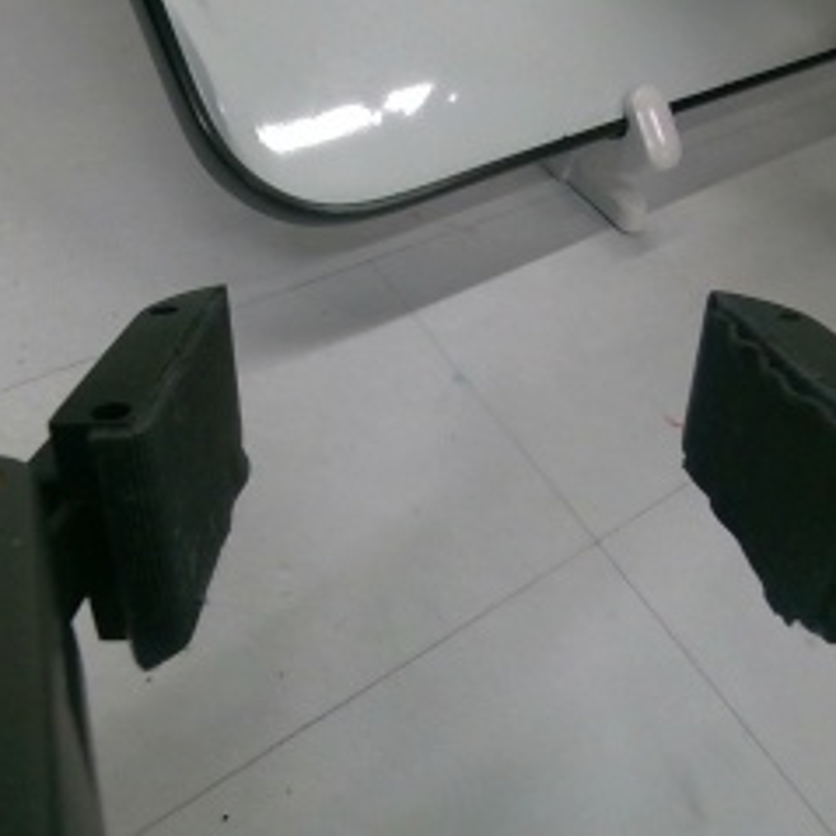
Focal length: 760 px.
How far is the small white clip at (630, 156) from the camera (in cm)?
21.1
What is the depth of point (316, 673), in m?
0.137
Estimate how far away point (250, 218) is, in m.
0.203
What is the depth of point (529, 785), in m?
0.131
